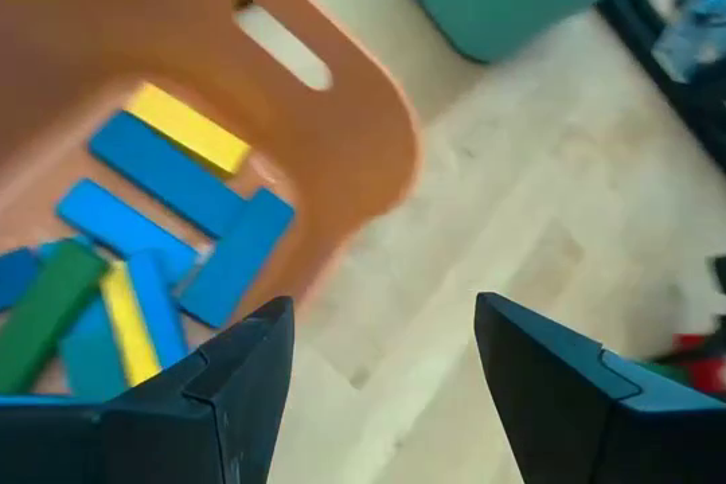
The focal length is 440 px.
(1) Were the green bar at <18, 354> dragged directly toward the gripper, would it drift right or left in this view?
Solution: Right
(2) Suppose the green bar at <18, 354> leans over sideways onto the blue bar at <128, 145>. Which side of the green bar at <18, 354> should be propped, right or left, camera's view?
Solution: Right
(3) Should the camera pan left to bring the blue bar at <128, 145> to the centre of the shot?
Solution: Yes
